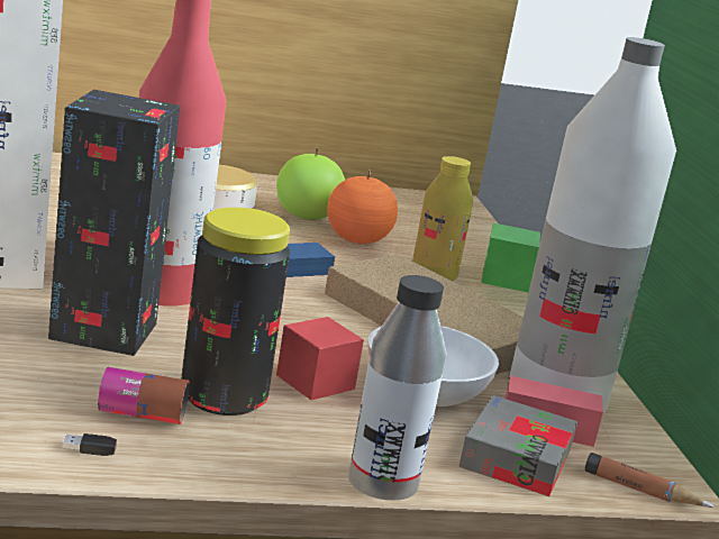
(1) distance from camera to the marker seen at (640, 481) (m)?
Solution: Around 0.880 m.
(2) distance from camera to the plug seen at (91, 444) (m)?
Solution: Around 0.808 m.
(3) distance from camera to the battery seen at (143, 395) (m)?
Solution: Around 0.852 m.
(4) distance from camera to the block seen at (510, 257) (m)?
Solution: Around 1.234 m.
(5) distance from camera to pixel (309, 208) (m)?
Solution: Around 1.315 m.
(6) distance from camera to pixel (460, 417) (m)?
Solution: Around 0.954 m.
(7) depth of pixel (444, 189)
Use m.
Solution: Around 1.204 m.
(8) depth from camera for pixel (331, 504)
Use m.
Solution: Around 0.805 m.
